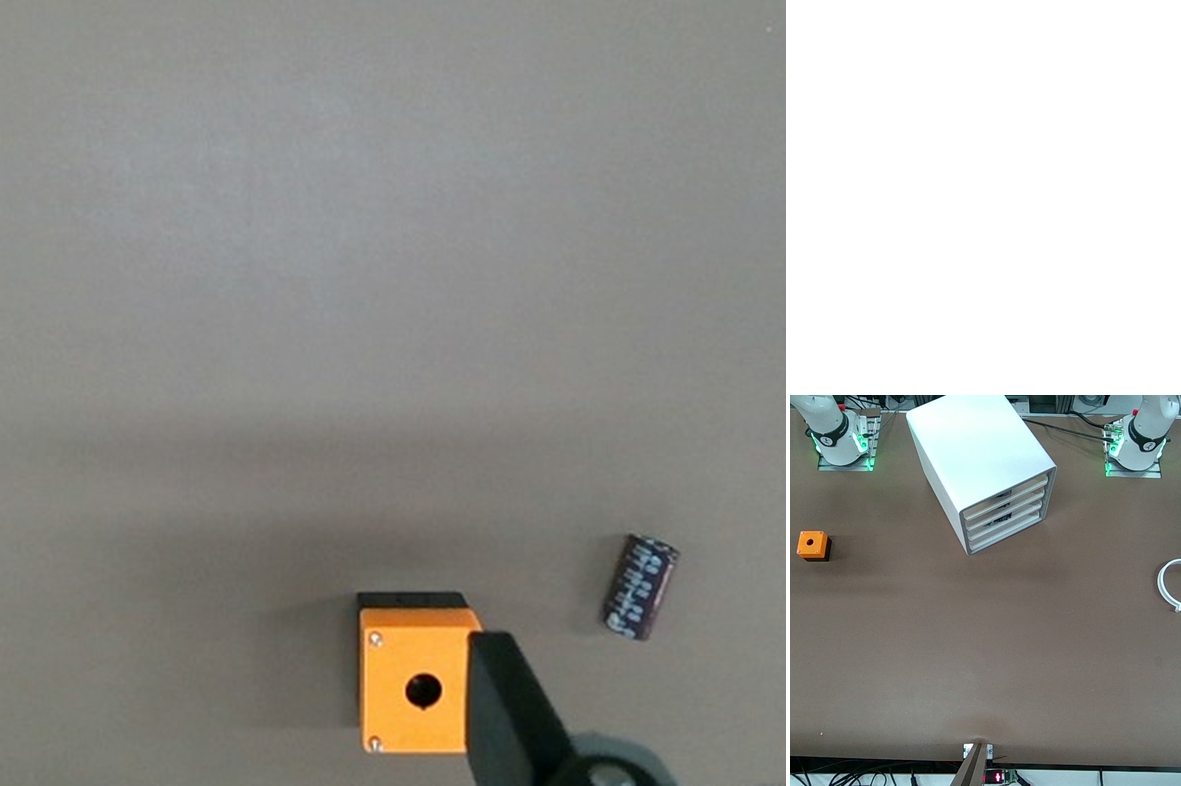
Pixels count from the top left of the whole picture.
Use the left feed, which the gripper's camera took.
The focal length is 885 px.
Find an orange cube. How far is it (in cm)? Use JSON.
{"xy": [417, 682], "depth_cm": 53.2}
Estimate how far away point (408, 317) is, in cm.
57.6
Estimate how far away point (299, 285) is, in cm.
57.5
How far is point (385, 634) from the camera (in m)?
0.53
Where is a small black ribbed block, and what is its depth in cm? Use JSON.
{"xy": [641, 586], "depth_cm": 56.1}
